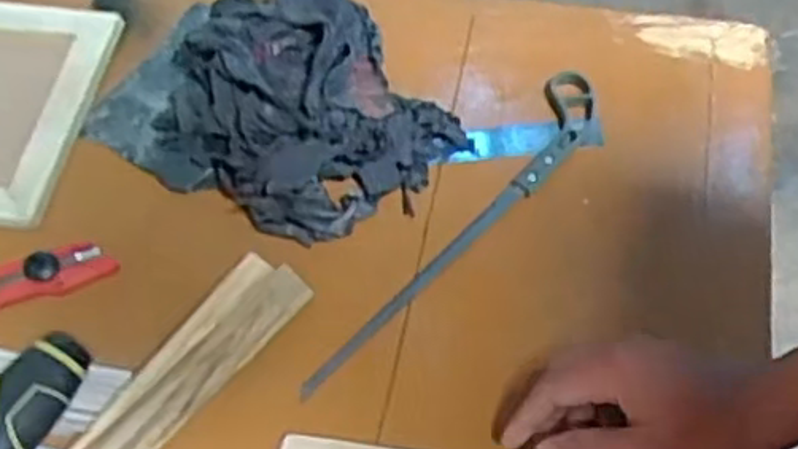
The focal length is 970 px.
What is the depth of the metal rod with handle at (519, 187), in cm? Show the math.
Opposite edges: (301, 392), (602, 131)
Actual span ~ 28.5 cm
Span in pixels = sqrt((602 - 301)**2 + (392 - 131)**2) = 398 px
Depth = focal length * actual span / span in pixels = 970 * 28.5 / 398 = 69.5 cm
